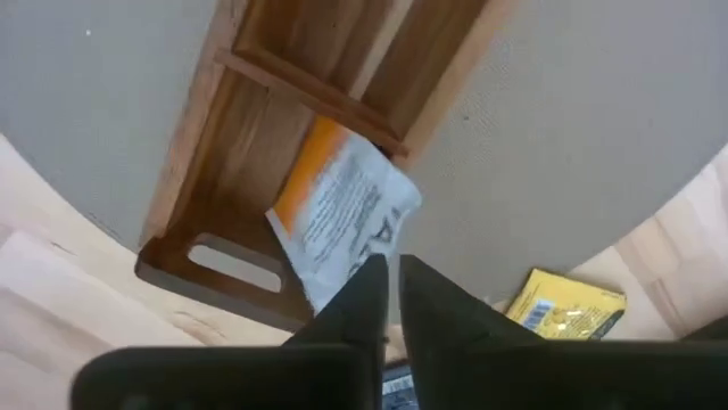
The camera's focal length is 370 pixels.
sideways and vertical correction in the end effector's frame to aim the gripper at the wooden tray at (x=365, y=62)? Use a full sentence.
The sideways and vertical offset from the gripper's axis to the wooden tray at (x=365, y=62) is 9 mm left and 58 mm up.

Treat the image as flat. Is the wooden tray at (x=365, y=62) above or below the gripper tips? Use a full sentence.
The wooden tray at (x=365, y=62) appears above the gripper tips in the image.

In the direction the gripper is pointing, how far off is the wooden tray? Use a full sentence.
In the gripper's forward direction, the gap from the tips to the wooden tray measures 75 mm.

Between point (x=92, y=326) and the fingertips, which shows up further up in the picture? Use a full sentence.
The fingertips are further up in the picture.

